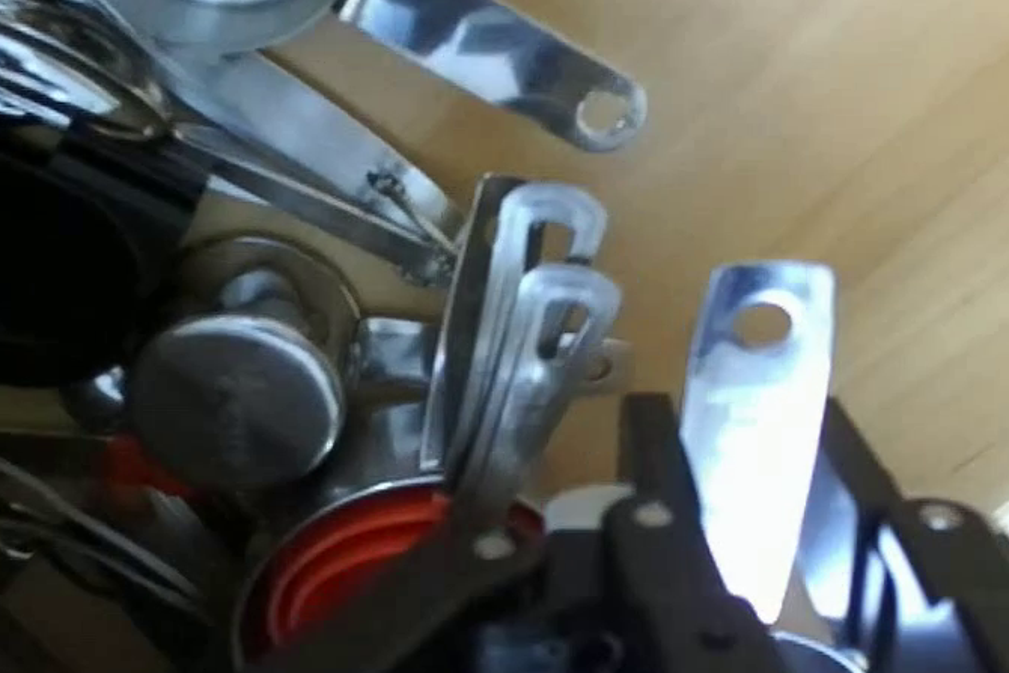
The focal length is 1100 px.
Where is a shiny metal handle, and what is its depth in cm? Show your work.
Position in the image: (413, 6)
Edges: (470, 91), (518, 13)
Span in the image = √((518 − 470)² + (91 − 13)²) = 92 px
Actual span ≈ 1.7 cm
Depth = focal length × actual span / span in the image = 1100 × 1.7 / 92 = 20.3 cm
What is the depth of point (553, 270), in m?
0.208
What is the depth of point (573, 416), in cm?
28.7
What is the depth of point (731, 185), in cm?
26.1
